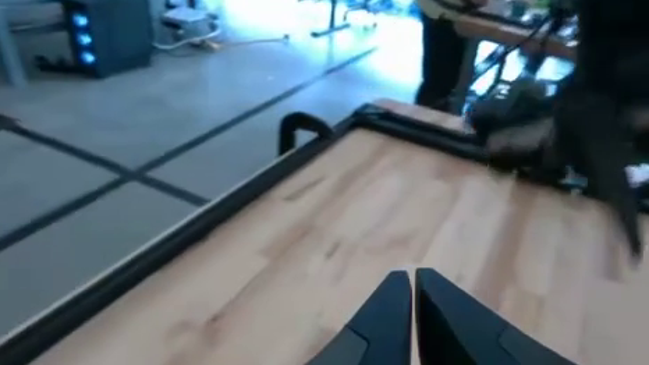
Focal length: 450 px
Can you tell how far the surface at 194,36 is from the camera?
Answer:
Around 4.33 metres
which of the surface at 92,106 and the surface at 153,156 does the camera see from farther away
Answer:
The surface at 92,106
How much farther into the scene does the surface at 48,180 lie than the surface at 256,322?
Answer:
Around 1.85 metres
0.04 metres — is the surface at 357,358 closer than that to the camera?
Answer:
No
Looking at this photo, what's the depth of the surface at 454,255?
Answer:
Around 0.60 metres
